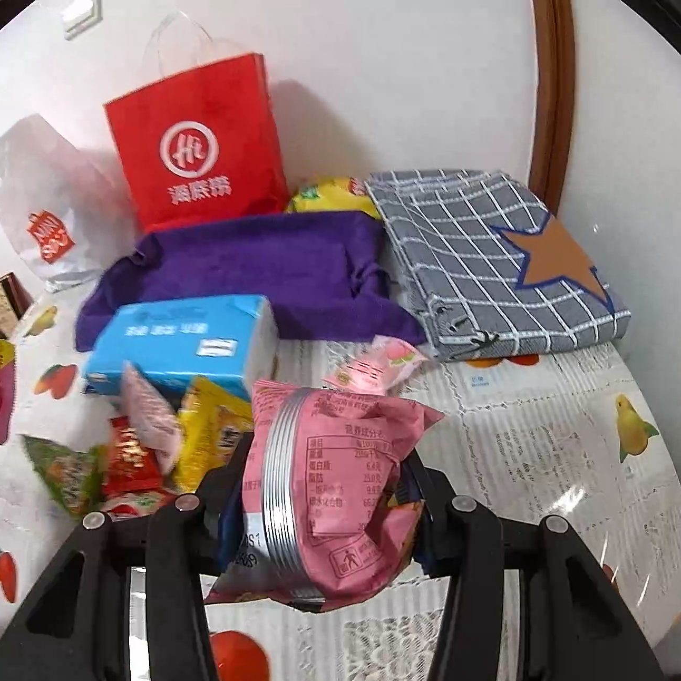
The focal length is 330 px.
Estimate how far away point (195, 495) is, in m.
0.077
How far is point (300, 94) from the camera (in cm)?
38.1
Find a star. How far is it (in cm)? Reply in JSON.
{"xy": [554, 258], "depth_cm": 30.9}
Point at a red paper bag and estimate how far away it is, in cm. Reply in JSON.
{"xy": [194, 136], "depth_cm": 32.7}
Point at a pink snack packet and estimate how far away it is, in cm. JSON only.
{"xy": [390, 362], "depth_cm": 23.5}
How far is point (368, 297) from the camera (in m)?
0.271
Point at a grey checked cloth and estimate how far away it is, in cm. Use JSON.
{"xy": [460, 272], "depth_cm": 30.2}
